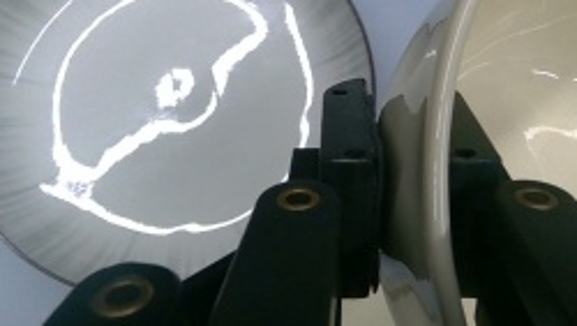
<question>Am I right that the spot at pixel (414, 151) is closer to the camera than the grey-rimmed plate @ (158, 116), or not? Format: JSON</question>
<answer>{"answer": true}</answer>
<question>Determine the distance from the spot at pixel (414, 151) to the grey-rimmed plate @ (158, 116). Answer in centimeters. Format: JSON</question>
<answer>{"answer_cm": 19}</answer>
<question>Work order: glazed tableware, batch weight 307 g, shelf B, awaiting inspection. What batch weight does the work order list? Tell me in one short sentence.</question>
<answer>The work order lists a batch weight of 307 g.</answer>
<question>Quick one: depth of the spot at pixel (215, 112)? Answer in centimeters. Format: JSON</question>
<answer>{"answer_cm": 25}</answer>
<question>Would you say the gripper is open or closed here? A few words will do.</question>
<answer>Nearly closed, at the dish's rim</answer>
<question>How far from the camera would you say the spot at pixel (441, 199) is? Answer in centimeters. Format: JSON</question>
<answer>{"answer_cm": 8}</answer>
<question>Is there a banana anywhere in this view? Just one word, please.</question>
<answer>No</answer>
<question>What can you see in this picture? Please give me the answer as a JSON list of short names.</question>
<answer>["grey round dish", "cream glossy dish", "black gripper"]</answer>
